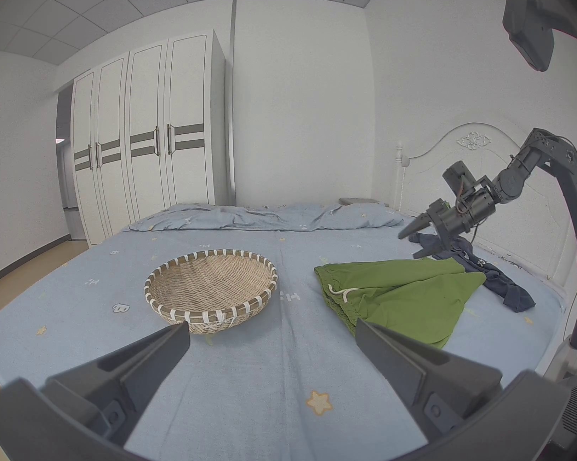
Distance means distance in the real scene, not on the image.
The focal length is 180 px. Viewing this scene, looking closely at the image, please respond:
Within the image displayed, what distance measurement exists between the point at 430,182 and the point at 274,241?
1158mm

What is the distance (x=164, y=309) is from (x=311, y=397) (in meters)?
0.256

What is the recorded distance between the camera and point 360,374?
23.2 centimetres

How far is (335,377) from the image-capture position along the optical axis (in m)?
0.231

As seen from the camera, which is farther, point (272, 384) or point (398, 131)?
point (398, 131)

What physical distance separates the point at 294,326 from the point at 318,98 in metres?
2.049

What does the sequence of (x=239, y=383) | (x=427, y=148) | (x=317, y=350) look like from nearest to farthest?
1. (x=239, y=383)
2. (x=317, y=350)
3. (x=427, y=148)

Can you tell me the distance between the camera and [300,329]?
1.069 ft

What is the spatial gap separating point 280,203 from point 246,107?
1.052 metres

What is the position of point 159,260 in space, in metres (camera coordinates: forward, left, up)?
(0.548, 0.449, -0.105)

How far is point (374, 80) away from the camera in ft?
5.197

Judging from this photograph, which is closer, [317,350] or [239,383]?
[239,383]

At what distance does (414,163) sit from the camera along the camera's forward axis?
1217 mm

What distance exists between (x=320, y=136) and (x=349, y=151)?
1.160 feet

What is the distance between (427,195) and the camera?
1126mm

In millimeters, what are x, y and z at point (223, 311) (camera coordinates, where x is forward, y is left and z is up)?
(254, 97, -125)

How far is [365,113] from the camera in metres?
1.730

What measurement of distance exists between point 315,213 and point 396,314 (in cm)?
74.2

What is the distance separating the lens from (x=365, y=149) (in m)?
1.860

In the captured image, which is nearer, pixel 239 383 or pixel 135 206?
pixel 239 383

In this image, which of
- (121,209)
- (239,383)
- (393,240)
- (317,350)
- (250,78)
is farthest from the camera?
(250,78)

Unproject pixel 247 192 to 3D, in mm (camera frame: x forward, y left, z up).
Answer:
(1871, 420, 398)

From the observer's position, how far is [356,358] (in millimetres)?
262
